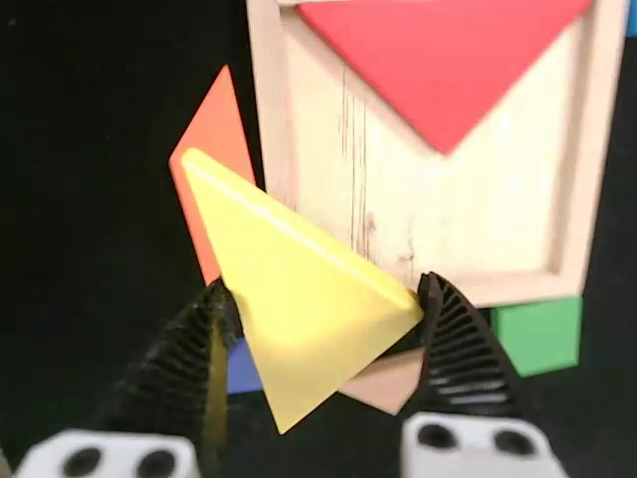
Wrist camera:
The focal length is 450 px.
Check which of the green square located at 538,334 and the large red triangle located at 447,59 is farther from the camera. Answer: the green square
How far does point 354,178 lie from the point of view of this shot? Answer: 158 mm
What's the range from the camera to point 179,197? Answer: 163 mm
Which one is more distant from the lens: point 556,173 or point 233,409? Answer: point 233,409
